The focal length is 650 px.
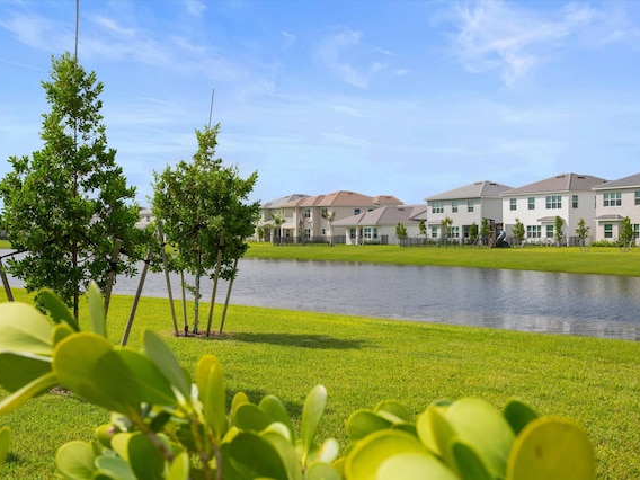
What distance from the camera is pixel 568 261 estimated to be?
135ft

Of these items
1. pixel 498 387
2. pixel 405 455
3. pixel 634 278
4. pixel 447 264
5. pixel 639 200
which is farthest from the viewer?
pixel 639 200

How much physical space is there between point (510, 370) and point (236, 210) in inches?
234

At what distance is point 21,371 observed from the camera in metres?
0.65

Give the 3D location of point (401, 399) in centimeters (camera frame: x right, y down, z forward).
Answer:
(96, 187, 767)

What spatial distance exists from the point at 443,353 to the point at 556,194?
52969mm

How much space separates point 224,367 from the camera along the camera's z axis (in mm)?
9567

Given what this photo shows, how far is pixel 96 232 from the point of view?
28.7 ft

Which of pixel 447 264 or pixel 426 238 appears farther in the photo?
pixel 426 238

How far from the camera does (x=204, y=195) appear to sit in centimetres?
1292

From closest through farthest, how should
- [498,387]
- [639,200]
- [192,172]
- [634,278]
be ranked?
[498,387], [192,172], [634,278], [639,200]

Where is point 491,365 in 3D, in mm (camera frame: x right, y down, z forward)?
(2664, 1948, 10102)

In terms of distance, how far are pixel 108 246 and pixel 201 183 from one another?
4422mm

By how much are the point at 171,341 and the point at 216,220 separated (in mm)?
2455

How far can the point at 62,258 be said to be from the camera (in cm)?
873

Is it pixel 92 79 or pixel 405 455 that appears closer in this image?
pixel 405 455

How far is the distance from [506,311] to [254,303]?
28.1 feet

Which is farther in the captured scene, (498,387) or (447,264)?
(447,264)

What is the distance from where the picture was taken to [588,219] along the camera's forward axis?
196 feet

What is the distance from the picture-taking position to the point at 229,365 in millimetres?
9793

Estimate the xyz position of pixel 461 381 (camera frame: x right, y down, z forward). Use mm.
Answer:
(1930, 1930, 8898)

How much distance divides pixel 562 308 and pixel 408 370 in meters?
13.8

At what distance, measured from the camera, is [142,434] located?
69cm
